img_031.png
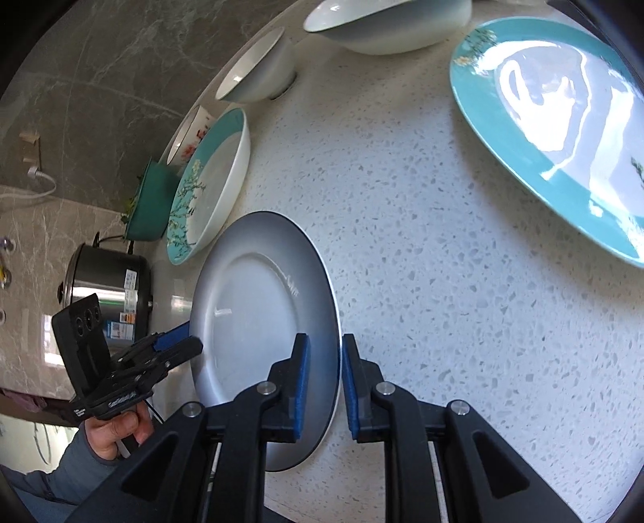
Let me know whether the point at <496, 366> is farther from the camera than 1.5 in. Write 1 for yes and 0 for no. 1
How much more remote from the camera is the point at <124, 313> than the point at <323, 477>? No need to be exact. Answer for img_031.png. Around 10 in deeper.
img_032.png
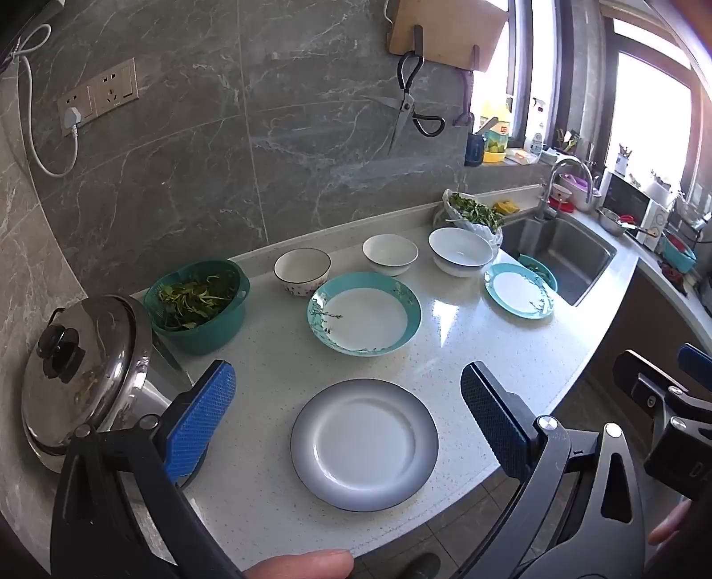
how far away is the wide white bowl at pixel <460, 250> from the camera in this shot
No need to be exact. Maybe 31 in.
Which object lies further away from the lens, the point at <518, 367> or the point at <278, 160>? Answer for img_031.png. The point at <278, 160>, by depth.
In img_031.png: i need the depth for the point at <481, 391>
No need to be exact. 4 in.
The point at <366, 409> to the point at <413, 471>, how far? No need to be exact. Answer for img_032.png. My estimate is 6 in.
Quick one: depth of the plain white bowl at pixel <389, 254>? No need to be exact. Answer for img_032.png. About 31 in.
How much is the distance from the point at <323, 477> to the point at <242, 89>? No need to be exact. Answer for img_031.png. About 15 in.
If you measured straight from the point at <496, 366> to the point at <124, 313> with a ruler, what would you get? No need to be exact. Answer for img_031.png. roughly 24 in
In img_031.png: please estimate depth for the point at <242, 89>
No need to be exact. I'd say 8 in.
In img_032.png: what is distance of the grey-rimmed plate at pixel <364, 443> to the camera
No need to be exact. Around 16 in.
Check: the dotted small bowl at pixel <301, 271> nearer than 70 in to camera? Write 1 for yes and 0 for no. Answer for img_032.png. 1
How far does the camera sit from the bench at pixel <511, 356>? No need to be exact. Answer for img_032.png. Estimated at 21 in.
